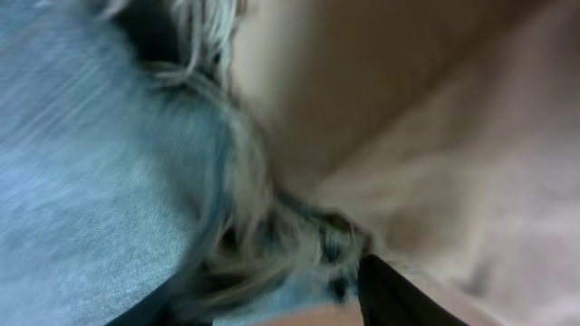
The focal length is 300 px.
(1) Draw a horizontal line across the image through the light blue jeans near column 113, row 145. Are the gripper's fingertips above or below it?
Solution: below
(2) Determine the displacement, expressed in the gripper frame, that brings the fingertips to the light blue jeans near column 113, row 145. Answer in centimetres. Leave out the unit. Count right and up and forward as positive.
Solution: -4.7, +4.2, +0.2
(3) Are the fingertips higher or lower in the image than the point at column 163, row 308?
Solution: higher
